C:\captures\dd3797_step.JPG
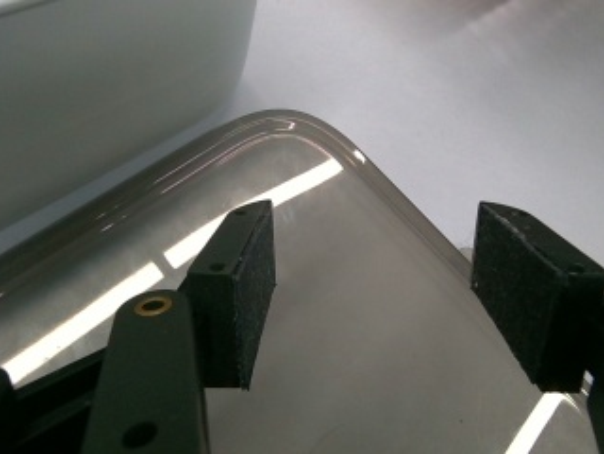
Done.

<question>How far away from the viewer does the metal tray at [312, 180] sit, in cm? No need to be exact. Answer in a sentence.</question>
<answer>It's roughly 16 centimetres from the lens.</answer>
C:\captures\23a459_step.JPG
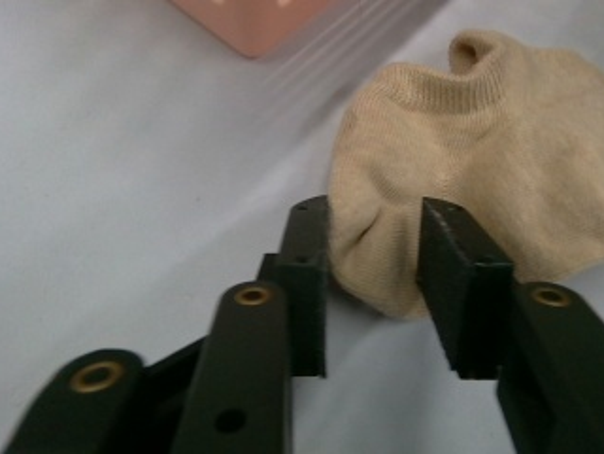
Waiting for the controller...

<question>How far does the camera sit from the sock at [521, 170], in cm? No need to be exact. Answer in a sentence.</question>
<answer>It's about 9 centimetres away.</answer>
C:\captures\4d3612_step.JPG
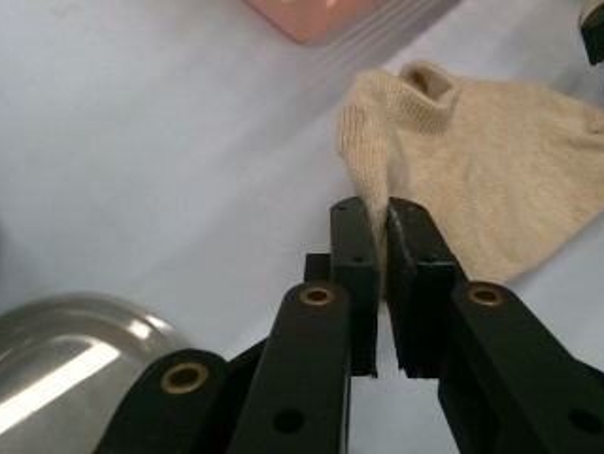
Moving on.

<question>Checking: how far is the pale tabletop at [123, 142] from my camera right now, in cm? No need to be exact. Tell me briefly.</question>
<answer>15 centimetres from the camera.</answer>
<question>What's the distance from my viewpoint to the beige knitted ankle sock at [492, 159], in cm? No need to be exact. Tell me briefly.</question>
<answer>16 centimetres from the camera.</answer>
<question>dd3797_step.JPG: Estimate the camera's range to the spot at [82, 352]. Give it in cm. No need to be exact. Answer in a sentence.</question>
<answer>That's 12 centimetres.</answer>
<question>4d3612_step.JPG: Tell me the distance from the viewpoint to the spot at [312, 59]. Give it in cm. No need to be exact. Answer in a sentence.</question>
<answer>It's 18 centimetres away.</answer>
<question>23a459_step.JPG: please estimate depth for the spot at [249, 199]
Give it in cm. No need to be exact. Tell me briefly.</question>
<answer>Estimated at 11 centimetres.</answer>
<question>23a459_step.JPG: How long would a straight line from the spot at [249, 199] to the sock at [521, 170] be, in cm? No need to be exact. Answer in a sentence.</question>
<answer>I get 7 centimetres.</answer>
